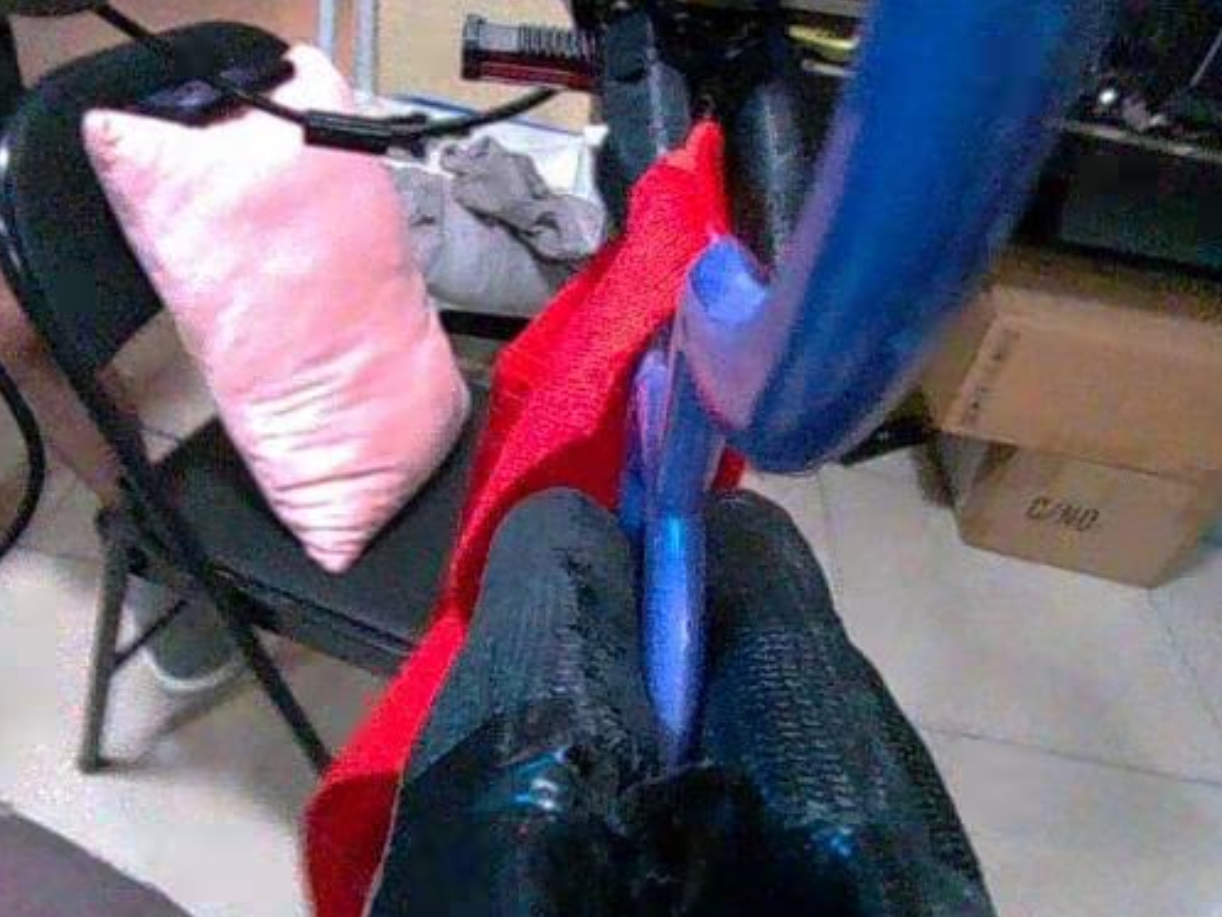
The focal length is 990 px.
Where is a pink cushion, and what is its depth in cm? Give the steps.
Pixel: (269, 242)
Opposite edges: (214, 124), (408, 497)
Size in the image = √((408 − 214)² + (497 − 124)²) = 420 px
True size ≈ 32.8 cm
Distance = focal length × true size / size in the image = 990 × 32.8 / 420 = 77.3 cm
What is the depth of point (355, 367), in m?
0.81
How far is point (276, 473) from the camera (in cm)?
81.4
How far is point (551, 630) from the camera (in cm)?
6.6
